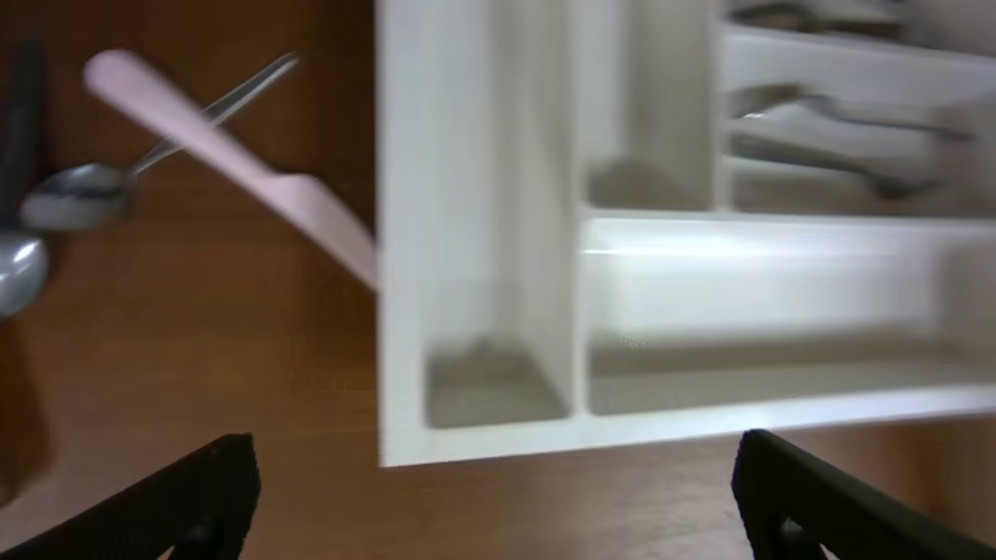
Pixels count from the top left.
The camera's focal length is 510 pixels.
[request] hmm, the spoon near (84, 195)... left of my hand or right?
[reply] Left.
[request] Is the spoon near (84, 195) still farther away than 9 cm along the line the tool tip is pointing?
[reply] Yes.
